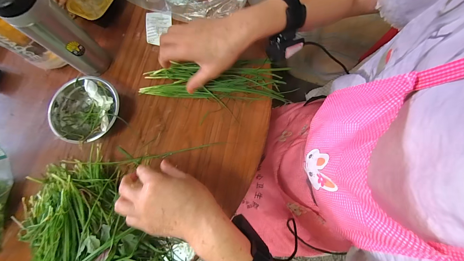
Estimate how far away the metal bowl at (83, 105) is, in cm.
38.0
